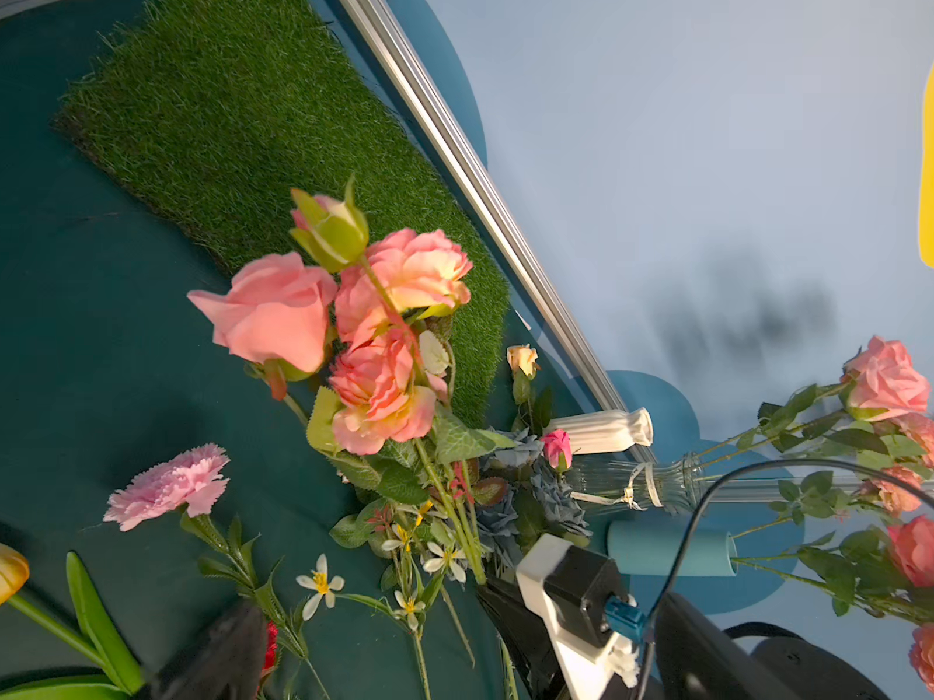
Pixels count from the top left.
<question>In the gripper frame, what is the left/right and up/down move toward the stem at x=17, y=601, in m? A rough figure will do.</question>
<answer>left by 0.25 m, down by 0.12 m</answer>
